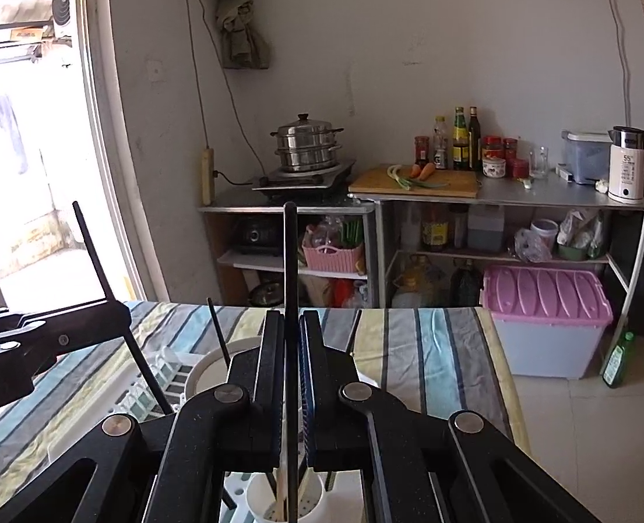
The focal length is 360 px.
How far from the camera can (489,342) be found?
0.46m

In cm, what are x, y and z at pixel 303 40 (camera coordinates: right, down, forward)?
(-5.6, -89.8, 126.5)

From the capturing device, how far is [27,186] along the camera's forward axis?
73.49 inches

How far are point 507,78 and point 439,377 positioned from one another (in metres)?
1.24

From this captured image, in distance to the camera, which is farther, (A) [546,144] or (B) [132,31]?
(A) [546,144]

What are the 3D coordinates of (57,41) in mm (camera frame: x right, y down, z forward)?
(-1577, -1314, 1409)

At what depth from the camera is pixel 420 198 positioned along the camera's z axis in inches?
40.43

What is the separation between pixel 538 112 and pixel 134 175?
150.8 cm

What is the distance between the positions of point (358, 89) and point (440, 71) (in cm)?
34.1

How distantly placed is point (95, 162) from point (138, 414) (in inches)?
38.90

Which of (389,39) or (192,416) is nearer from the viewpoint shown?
(192,416)

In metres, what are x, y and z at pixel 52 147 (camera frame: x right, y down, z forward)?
(-2.005, -0.821, 2.022)

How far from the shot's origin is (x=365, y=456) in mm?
68

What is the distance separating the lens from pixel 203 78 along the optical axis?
1.24m

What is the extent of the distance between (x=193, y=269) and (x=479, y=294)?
1108 mm

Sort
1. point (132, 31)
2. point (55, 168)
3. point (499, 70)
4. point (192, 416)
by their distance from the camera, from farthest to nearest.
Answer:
point (55, 168) → point (499, 70) → point (132, 31) → point (192, 416)

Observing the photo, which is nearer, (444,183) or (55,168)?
(444,183)

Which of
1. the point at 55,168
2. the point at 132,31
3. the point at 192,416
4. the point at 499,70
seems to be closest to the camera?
the point at 192,416

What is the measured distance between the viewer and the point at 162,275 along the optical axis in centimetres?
119.8

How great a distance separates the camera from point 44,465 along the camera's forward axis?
285mm

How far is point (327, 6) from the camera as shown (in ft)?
3.86

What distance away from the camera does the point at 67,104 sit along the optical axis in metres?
1.94

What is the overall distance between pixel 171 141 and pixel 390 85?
860 millimetres
